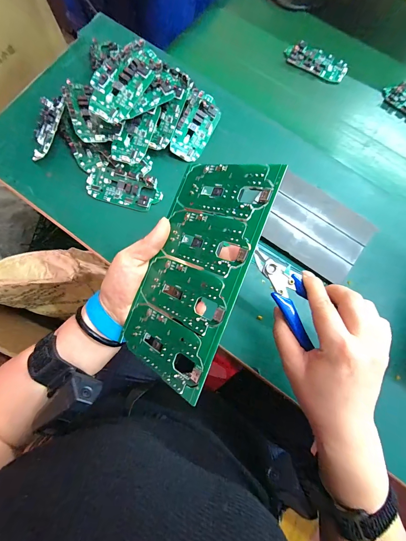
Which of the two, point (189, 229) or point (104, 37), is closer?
point (189, 229)

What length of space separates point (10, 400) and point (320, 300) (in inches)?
12.45

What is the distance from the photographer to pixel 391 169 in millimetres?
381

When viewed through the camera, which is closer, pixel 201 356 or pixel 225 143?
pixel 201 356

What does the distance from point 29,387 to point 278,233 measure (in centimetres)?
32.9

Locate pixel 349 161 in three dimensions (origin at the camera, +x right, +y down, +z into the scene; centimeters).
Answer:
(21.2, -15.8, 37.9)

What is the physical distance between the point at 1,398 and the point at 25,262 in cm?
29.6

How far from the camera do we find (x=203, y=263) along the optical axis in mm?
220

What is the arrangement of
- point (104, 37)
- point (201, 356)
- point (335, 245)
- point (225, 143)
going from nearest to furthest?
point (201, 356) → point (335, 245) → point (225, 143) → point (104, 37)

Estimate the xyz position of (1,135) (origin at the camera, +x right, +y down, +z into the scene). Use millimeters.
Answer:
(-285, -191, 372)

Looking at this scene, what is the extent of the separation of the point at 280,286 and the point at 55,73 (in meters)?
0.444

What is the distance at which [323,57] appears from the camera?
40.7cm

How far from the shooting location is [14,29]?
459 mm

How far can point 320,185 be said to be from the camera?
365 millimetres

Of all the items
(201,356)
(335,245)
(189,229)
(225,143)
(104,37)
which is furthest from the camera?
(104,37)

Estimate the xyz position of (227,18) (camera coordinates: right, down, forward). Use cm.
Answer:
(4.1, -41.9, 43.6)

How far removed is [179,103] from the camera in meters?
0.351

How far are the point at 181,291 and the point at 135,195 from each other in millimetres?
184

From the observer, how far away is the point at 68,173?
0.365m

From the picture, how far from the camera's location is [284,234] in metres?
0.339

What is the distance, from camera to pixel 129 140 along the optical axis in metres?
0.337

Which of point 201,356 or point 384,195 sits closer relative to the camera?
point 201,356

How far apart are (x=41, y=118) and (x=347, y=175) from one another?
0.435 meters
